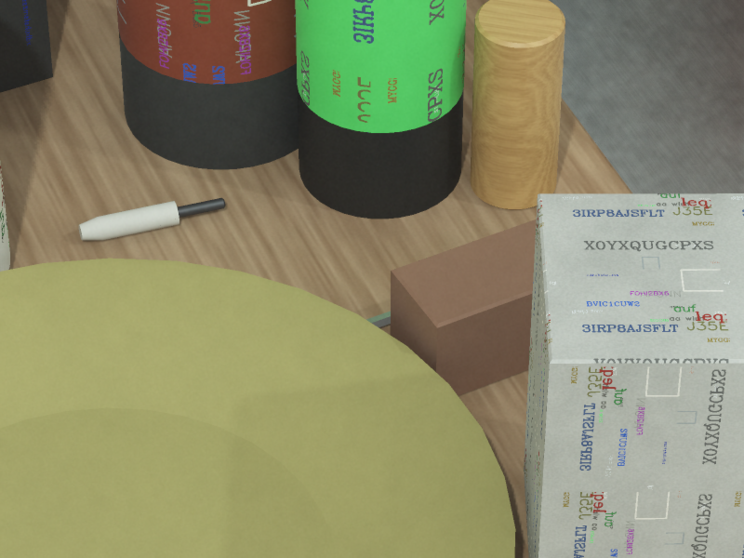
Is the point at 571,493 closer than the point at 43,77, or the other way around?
the point at 571,493

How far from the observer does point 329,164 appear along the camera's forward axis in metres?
1.061

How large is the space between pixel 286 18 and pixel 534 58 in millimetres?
93

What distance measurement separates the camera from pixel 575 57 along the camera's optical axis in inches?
84.46

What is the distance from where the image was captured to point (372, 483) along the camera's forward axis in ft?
3.145

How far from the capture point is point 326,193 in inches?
42.21

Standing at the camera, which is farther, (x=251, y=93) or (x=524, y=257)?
(x=251, y=93)

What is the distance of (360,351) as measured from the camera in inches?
39.02

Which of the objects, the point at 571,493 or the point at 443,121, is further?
the point at 443,121

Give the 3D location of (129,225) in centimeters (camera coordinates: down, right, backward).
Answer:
(-1.9, -8.6, -105.8)

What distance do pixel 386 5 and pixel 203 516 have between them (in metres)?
0.187

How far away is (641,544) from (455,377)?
0.125 m

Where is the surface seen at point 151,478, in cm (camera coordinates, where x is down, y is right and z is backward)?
(6.5, -7.2, -96.8)

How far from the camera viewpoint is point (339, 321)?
99.9cm

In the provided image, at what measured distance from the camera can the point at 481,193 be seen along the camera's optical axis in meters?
1.075

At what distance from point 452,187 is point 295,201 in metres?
0.058

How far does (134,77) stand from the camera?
1084 mm
